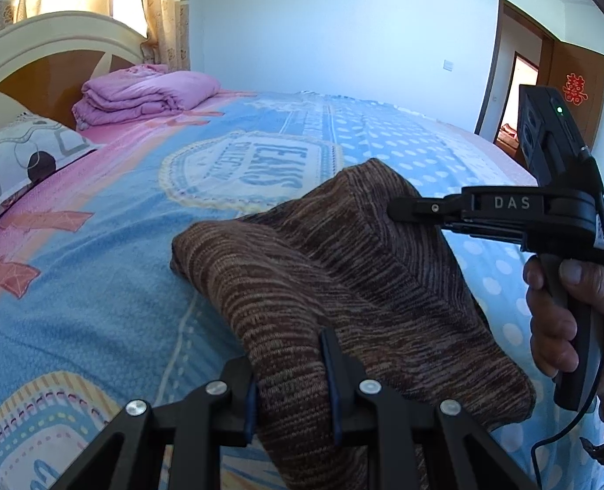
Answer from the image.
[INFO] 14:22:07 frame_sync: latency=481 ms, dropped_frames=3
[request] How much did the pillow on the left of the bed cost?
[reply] The photo can't show what the pillow cost.
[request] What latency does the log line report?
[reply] The log line reports a latency of 481 ms.
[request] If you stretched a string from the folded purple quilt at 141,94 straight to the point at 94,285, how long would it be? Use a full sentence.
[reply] The folded purple quilt at 141,94 and the point at 94,285 sit about 82.8 cm from each other.
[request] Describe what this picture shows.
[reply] Black grippers hold a piece of striped knitted fabric over a bed with a patterned cover, with a hand gripping a black device at the right.
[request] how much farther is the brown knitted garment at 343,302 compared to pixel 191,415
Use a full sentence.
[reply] From the viewpoint, the brown knitted garment at 343,302 is farther than pixel 191,415 by approximately 10.4 cm.
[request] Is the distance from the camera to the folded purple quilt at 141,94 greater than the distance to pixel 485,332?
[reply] yep
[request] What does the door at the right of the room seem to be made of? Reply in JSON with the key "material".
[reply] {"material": "wood"}
